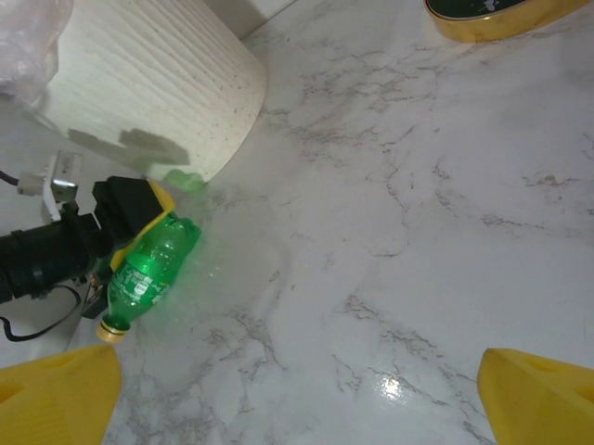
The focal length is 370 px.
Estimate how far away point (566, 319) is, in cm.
15.5
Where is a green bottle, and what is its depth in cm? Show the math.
Pixel: (149, 268)
Edges: (103, 339), (181, 219)
Span in pixels = √((181 − 103)² + (339 − 219)²) = 143 px
Physical span ≈ 16.3 cm
Depth = focal length × physical span / span in pixels = 370 × 16.3 / 143 = 42.2 cm
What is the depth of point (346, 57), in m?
0.374
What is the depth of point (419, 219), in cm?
22.8
